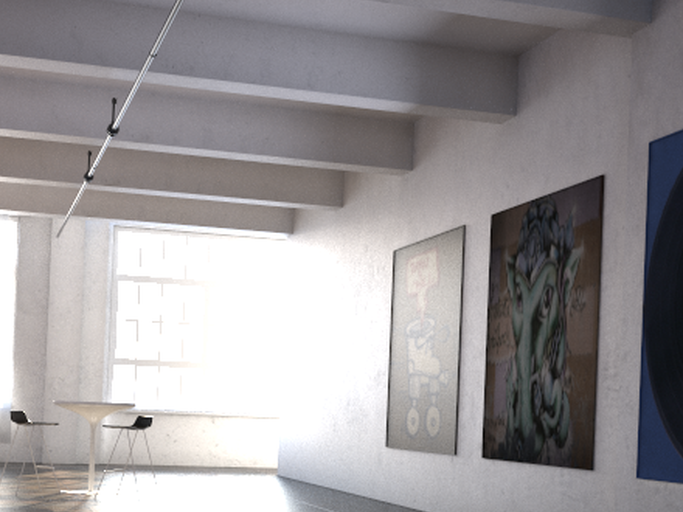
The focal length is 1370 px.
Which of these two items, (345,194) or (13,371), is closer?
(345,194)

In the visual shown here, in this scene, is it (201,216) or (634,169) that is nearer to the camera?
(634,169)

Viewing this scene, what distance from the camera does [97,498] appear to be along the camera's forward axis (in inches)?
533

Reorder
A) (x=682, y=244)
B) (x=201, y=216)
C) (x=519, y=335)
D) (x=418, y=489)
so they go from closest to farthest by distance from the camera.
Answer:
(x=682, y=244) < (x=519, y=335) < (x=418, y=489) < (x=201, y=216)

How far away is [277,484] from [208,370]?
5511 mm

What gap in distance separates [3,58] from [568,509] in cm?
538

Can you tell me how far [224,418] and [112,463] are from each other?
1.89 meters

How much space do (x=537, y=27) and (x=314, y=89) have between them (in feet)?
6.01

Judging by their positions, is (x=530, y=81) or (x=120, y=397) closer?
(x=530, y=81)

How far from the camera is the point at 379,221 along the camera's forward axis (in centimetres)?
1552

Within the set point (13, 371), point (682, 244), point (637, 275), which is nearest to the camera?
point (682, 244)

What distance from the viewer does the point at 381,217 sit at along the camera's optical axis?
15.5 meters

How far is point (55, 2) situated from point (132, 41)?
61 cm

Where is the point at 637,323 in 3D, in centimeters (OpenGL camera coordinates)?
(187, -42, -860)

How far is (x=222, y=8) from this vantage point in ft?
35.6

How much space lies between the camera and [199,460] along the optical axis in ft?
72.8

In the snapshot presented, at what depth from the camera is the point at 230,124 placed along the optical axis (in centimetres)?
1399

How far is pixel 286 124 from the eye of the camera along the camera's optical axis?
46.4ft

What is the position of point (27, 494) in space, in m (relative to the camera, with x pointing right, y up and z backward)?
(-3.13, -2.39, -13.92)

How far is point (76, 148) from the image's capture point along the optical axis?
16.5 m

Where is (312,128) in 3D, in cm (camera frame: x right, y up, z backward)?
(-28, 128, -1420)

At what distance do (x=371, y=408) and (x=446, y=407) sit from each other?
2.61m

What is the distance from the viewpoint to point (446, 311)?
13.0 meters
